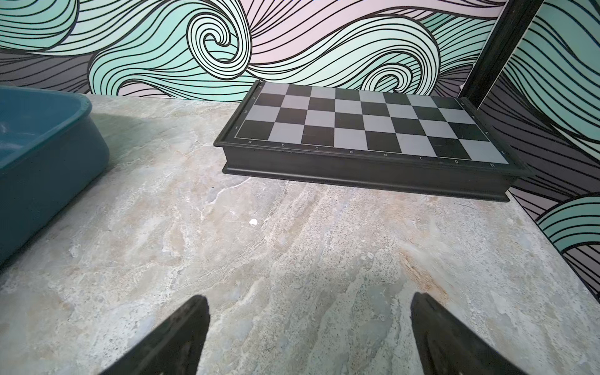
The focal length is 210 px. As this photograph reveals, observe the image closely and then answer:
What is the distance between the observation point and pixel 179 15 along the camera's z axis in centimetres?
34.7

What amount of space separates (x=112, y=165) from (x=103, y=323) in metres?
0.187

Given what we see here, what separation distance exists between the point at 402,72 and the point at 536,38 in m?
0.177

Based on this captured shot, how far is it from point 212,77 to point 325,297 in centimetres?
41.4

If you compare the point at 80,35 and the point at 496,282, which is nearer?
the point at 496,282

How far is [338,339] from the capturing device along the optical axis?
0.153 m

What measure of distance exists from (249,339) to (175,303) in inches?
2.58

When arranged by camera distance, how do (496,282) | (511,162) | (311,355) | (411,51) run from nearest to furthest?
1. (311,355)
2. (496,282)
3. (511,162)
4. (411,51)

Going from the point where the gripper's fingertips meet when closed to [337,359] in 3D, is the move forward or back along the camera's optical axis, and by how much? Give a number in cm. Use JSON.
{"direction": "forward", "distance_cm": 5.0}

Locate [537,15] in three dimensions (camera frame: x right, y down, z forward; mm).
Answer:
(335, -229, 301)

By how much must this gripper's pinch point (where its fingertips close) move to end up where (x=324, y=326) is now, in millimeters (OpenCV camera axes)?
(14, 48, 63)

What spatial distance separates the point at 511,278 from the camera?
0.622 feet

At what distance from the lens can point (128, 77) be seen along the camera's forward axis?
40.4cm

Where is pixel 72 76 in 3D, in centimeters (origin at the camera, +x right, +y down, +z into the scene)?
(-44.3, -19.5, 40.0)

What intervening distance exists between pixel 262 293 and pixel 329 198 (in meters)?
0.118

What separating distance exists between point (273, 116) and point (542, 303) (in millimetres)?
320

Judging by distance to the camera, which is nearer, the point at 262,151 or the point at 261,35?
the point at 262,151

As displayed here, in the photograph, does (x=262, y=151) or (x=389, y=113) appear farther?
(x=389, y=113)

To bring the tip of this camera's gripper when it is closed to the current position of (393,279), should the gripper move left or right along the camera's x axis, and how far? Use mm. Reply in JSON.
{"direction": "right", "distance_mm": 78}

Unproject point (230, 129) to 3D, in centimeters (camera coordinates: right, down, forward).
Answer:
(-9.1, -6.4, 25.8)

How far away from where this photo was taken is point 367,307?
0.554 ft

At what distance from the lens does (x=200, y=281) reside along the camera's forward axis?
0.176m

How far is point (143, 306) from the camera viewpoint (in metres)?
0.162

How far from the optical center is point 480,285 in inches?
7.27

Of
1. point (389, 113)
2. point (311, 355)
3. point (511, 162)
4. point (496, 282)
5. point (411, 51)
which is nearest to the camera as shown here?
point (311, 355)

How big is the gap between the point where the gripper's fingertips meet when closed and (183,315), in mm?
50

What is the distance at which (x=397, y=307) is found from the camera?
16.9cm
